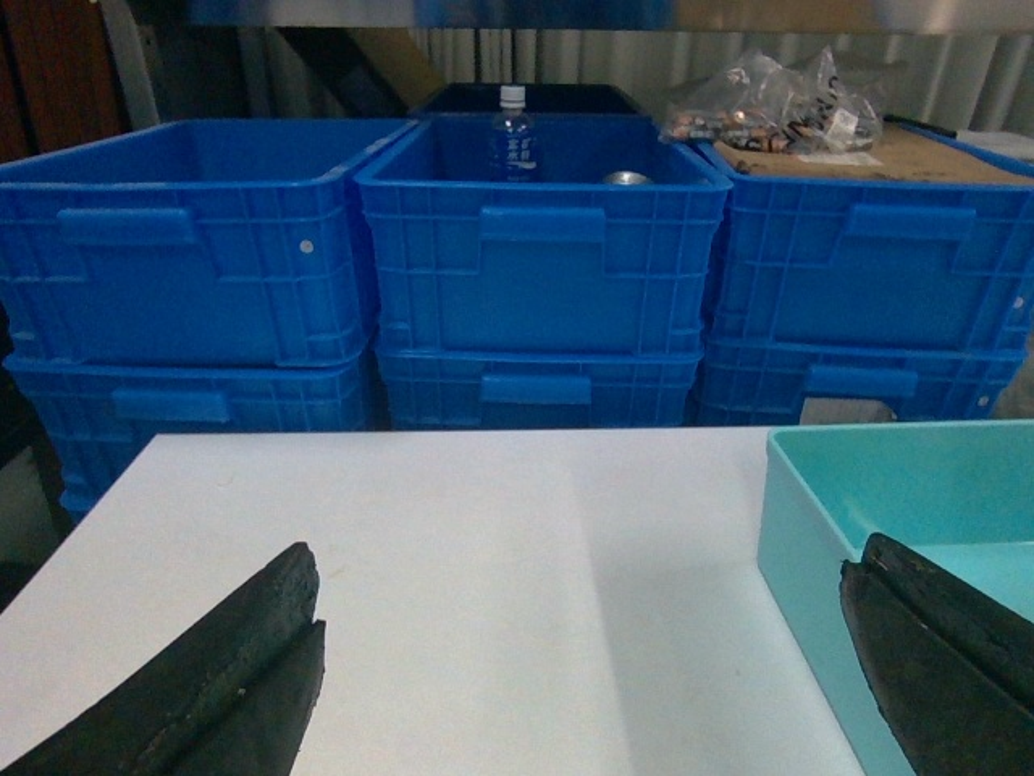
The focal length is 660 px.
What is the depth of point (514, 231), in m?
0.538
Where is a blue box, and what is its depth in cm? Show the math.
Pixel: (569, 262)
Edge pixels: (374, 236), (711, 236)
Apparent size = 711 − 374 = 337 px
True size ≈ 28.9 cm
Distance = focal length × true size / apparent size = 660 × 28.9 / 337 = 56.6 cm
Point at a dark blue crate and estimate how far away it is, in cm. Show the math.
Pixel: (828, 262)
Edge pixels: (854, 345), (870, 181)
Apparent size = √((870 − 854)² + (345 − 181)²) = 165 px
True size ≈ 15.7 cm
Distance = focal length × true size / apparent size = 660 × 15.7 / 165 = 62.8 cm
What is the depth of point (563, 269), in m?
0.571
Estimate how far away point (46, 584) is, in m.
0.433
